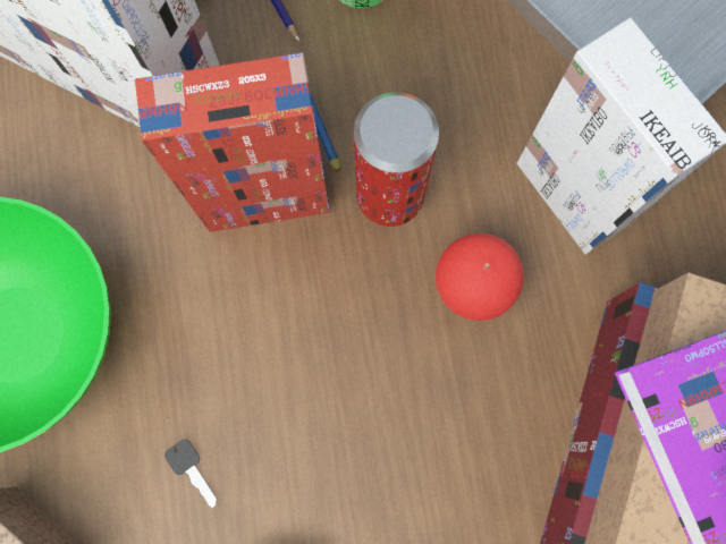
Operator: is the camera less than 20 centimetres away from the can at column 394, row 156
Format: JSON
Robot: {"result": false}
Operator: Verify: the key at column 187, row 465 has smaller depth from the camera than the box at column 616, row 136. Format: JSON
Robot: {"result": false}
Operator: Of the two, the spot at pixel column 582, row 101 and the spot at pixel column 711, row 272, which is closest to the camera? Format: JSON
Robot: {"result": "spot at pixel column 582, row 101"}
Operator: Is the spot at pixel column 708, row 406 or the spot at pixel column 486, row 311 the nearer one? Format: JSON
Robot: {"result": "spot at pixel column 708, row 406"}
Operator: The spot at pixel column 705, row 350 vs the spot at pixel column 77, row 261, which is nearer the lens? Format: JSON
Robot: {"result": "spot at pixel column 705, row 350"}
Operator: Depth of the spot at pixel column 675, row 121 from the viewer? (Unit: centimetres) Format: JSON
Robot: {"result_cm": 43.7}
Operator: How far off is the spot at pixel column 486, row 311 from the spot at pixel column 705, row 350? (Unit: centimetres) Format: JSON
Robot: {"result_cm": 15.9}
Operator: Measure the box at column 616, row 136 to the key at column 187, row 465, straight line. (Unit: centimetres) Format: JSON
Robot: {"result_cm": 36.9}
